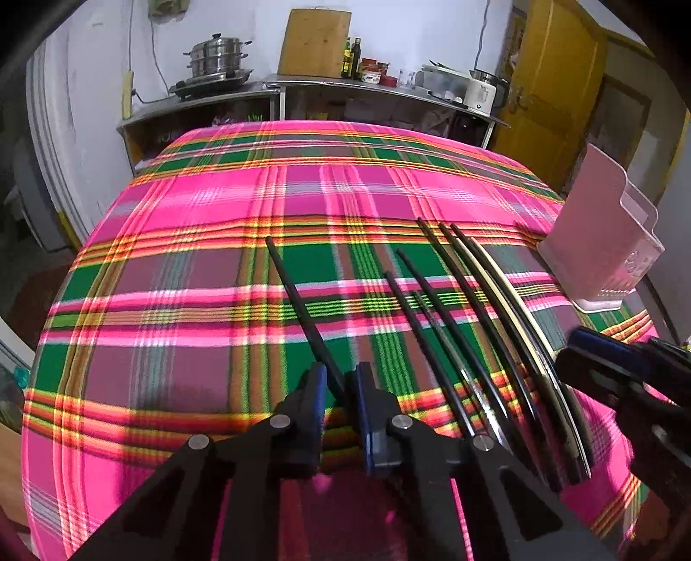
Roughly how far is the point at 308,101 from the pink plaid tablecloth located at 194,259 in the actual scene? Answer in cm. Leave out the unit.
134.7
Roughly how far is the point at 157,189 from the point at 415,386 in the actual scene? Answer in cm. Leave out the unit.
30.4
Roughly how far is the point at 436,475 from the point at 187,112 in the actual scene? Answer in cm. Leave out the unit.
139.2
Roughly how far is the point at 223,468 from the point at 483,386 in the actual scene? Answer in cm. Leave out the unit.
13.6
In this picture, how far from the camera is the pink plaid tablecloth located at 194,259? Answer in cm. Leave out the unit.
16.3
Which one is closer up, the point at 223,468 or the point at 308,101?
point at 223,468
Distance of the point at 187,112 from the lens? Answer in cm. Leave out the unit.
81.9
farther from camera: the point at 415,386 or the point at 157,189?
point at 157,189
